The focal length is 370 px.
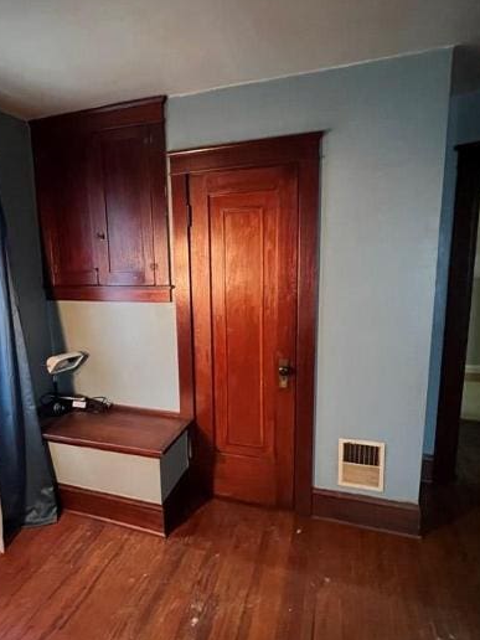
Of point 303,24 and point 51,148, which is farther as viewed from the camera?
point 51,148

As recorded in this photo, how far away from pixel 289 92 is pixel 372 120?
0.44 metres

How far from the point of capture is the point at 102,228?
229 cm

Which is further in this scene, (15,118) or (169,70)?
(15,118)

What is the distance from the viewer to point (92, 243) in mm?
2333

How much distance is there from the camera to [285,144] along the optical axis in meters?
1.96

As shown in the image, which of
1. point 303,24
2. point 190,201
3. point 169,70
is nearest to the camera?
point 303,24

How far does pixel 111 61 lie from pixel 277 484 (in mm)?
2390

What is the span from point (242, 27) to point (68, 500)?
8.49 feet

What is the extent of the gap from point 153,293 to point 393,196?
1395mm

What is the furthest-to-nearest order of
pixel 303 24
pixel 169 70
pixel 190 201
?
1. pixel 190 201
2. pixel 169 70
3. pixel 303 24

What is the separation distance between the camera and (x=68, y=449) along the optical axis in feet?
6.89

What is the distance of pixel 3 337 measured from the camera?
1.93m

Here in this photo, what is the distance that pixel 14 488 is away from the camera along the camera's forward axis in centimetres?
201

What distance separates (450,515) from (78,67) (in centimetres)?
309

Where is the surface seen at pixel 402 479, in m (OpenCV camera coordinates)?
(0.84, 0.85, 2.08)

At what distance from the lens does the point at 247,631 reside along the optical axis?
152cm

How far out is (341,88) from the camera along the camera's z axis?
1.90m

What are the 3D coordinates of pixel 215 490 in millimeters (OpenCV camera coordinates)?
(-177, 1102, 2380)

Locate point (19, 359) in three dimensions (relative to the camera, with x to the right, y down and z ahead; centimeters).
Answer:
(-128, 23, 201)

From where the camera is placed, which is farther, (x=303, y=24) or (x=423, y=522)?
(x=423, y=522)

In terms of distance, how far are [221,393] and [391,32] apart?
74.7 inches

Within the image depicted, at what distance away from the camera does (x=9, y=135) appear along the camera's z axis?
2.18 metres
